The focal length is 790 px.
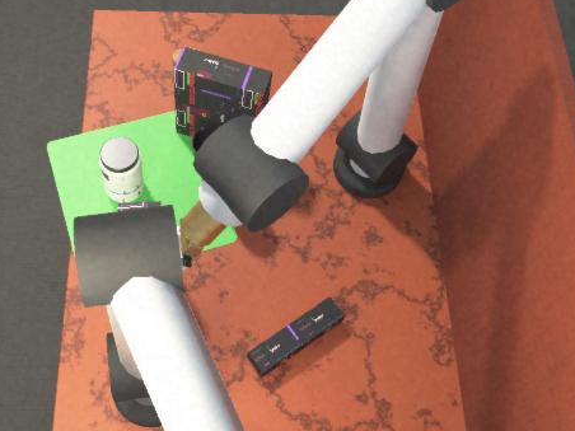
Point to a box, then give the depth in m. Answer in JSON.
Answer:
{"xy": [216, 90], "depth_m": 1.468}

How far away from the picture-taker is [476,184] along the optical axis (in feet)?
4.53

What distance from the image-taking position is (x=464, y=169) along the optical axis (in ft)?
4.72

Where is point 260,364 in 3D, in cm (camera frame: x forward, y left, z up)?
(140.9, 4.9, -26.3)

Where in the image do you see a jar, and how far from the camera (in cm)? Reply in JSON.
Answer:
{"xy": [121, 169], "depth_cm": 144.2}

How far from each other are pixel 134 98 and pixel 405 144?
0.59 metres

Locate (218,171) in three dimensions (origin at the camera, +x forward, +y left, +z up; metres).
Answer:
(1.042, 0.092, 0.059)

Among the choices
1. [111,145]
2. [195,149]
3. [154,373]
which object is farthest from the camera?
[195,149]

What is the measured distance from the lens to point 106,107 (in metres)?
1.65

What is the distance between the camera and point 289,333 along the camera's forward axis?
1.44 meters

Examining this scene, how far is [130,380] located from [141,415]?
163 mm

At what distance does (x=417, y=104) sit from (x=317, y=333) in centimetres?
58.9

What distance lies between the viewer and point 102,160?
4.740 ft

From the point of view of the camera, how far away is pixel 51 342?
7.025ft

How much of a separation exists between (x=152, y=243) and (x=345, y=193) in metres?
0.77

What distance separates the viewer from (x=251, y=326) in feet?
4.84

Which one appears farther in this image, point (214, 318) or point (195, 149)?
point (195, 149)

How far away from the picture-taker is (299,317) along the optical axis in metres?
1.46

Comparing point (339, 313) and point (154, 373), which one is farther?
point (339, 313)
